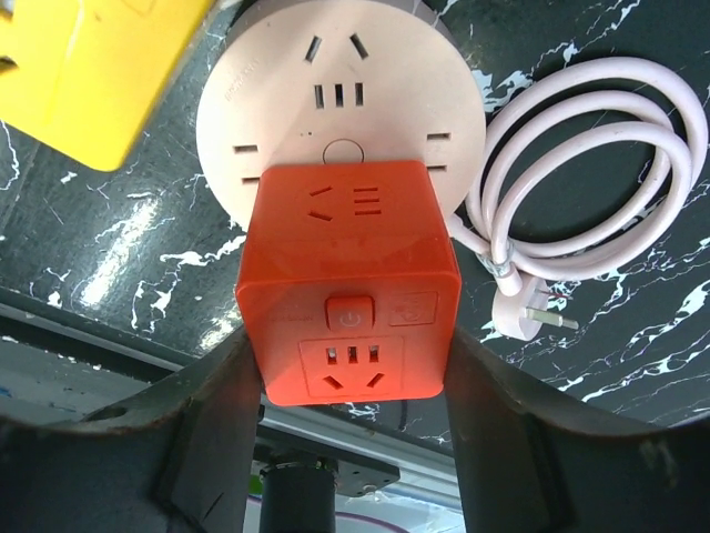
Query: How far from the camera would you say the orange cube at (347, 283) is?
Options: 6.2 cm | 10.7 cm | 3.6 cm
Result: 10.7 cm
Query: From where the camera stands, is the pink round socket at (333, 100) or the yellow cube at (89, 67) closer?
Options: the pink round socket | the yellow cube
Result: the yellow cube
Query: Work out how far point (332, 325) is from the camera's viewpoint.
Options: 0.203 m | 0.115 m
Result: 0.115 m
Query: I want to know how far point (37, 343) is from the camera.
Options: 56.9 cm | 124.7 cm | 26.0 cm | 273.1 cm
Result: 26.0 cm
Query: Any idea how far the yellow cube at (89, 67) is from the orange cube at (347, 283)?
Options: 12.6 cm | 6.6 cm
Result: 6.6 cm
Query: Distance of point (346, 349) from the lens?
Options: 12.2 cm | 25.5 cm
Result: 12.2 cm
